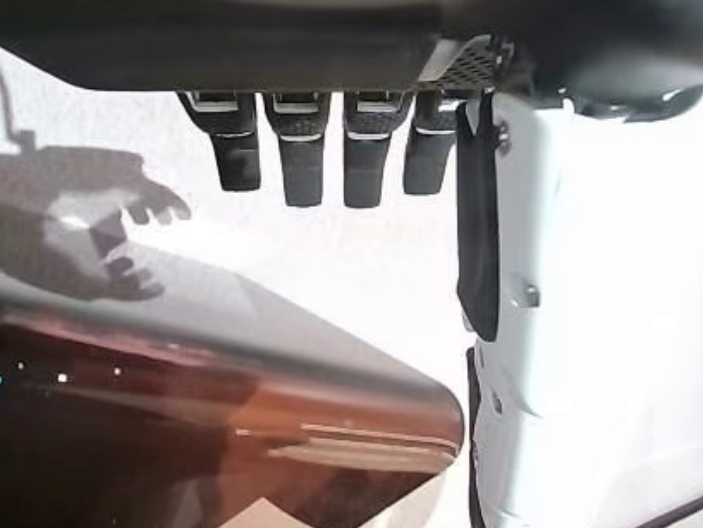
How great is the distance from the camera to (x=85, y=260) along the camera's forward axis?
530mm

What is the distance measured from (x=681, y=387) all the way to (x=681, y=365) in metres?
0.054

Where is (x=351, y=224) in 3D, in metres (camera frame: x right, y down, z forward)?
(-0.001, -0.054, 0.731)

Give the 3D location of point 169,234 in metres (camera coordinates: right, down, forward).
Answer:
(-0.194, -0.032, 0.583)

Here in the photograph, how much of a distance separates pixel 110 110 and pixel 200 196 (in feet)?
0.407

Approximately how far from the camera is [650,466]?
51.10 inches

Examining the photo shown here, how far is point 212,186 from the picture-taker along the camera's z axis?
60.9 centimetres

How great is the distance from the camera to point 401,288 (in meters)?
0.797

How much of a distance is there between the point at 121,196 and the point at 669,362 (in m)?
1.287

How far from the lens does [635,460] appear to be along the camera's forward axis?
1.252m

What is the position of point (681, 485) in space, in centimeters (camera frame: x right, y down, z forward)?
(80.1, 53.7, 139.4)

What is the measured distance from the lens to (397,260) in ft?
2.585

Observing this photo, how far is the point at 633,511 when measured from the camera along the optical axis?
1256mm

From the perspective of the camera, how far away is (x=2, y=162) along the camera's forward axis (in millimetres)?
481

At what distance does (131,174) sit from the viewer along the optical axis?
21.78 inches
